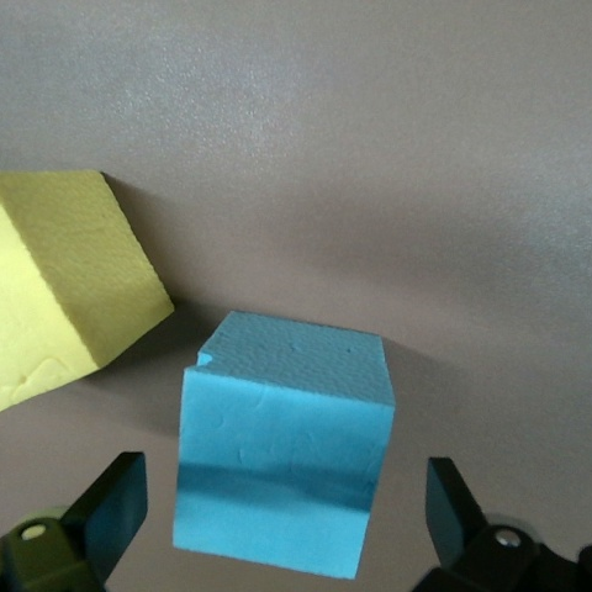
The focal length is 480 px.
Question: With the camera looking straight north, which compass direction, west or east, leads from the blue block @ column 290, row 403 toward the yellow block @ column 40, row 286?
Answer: west

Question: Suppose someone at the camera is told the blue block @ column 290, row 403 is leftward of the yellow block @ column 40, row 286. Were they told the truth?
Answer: no

